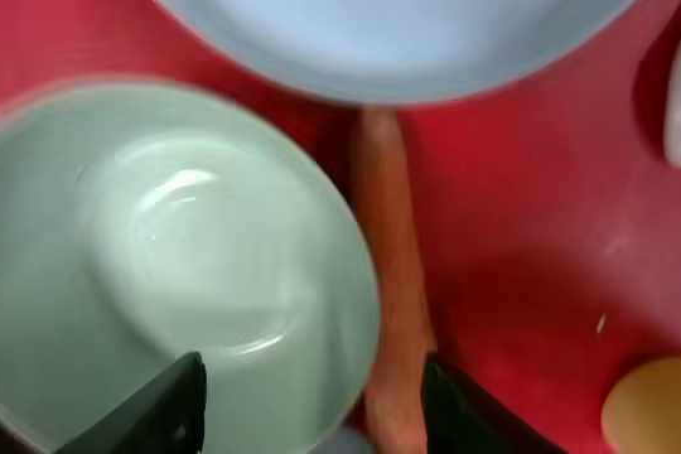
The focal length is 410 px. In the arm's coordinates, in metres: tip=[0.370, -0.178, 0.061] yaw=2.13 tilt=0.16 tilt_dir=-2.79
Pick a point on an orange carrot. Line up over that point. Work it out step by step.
Orange carrot: pixel (392, 252)
Where the gripper would land: (310, 290)
Gap right in the picture ≈ 0.027 m
Gap up in the picture ≈ 0.014 m
Picture right, in the arm's axes = (cos(yaw), sin(yaw)) = (cos(2.13), sin(2.13)) = (-0.531, 0.848)
Picture up, in the arm's axes = (-sin(yaw), cos(yaw)) = (-0.848, -0.531)
Move = gap right * picture right + gap up * picture up = 0.027 * (-0.531, 0.848) + 0.014 * (-0.848, -0.531) = (-0.026, 0.015) m
New position = tip + move = (0.370, -0.178) + (-0.026, 0.015) = (0.344, -0.163) m
Distance to move = sqrt((-0.026)^2 + 0.015^2) = 0.030 m
Lined up already (within 0.02 m)? 0.030 >= 0.02, so no
